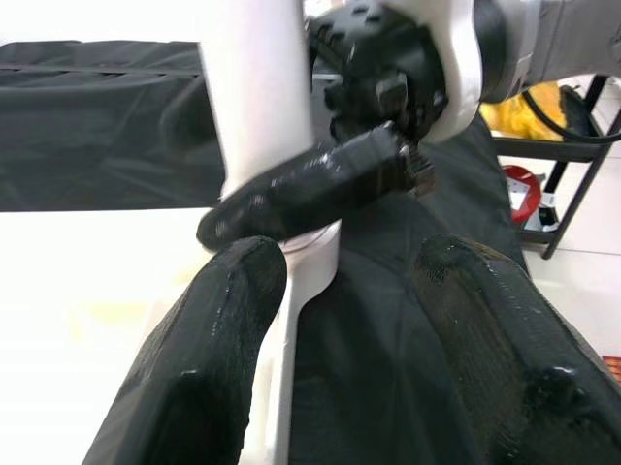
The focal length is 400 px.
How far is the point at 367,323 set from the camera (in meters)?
0.180

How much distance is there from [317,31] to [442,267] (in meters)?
0.114

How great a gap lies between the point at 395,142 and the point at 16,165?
303mm

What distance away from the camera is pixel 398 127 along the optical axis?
14.6cm

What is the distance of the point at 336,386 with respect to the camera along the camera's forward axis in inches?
6.20

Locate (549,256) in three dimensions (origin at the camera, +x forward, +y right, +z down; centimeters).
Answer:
(109.6, 66.1, 7.7)

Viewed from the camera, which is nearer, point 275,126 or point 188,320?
point 188,320

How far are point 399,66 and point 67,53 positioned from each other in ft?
1.729

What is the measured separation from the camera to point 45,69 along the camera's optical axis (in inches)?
17.93

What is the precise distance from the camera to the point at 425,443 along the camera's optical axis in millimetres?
139

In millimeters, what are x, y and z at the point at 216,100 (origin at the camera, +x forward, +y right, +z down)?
(144, -37, -48)

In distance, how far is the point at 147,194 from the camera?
26.0 cm

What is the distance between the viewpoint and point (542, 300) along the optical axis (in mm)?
65

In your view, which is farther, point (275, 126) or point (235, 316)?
point (275, 126)

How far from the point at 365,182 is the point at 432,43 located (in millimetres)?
61

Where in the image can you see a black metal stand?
(580, 190)

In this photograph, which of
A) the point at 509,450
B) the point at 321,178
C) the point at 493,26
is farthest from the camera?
the point at 493,26

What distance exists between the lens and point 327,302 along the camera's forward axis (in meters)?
0.190
